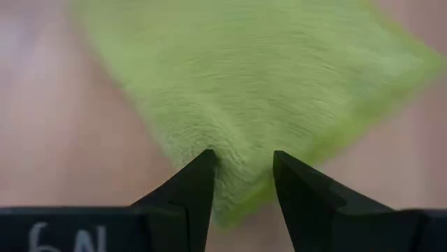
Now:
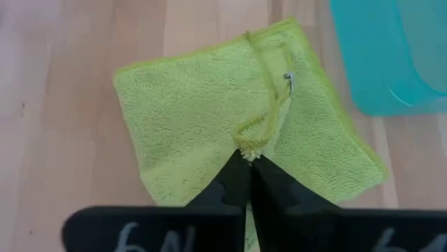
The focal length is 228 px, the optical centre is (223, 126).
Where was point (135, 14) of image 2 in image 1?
out of view
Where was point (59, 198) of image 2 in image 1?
[132, 96]
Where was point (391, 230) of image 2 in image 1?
on the gripper
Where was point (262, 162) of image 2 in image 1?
on the gripper
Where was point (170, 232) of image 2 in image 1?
on the gripper
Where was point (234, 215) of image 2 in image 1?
on the gripper
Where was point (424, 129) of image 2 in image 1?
out of view
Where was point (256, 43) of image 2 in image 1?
out of view
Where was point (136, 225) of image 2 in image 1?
on the gripper
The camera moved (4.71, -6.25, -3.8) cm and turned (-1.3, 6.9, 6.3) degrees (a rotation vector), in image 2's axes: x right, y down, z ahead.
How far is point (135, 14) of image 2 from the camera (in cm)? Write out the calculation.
In image 1: out of view, so can't triangulate
Depth ≈ 19.5 cm
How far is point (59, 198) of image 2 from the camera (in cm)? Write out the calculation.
In image 1: (132, 96)
Lens distortion: small
With the camera's turn undone = (132, 96) rotated by (1.3, -6.9, -6.3) degrees = (95, 101)
Parallax in y = 101 − 198 = -97 px
Pixels from centre = 101 − 126 = -25 px
Depth = (focal length × move down − pixels from centre × move ahead) ÷ parallax = (228 × (-6.25) − (-25) × (-3.8)) ÷ (-97) = (-1425 − 95) ÷ (-97) = -1520 ÷ (-97) = 15.7 cm
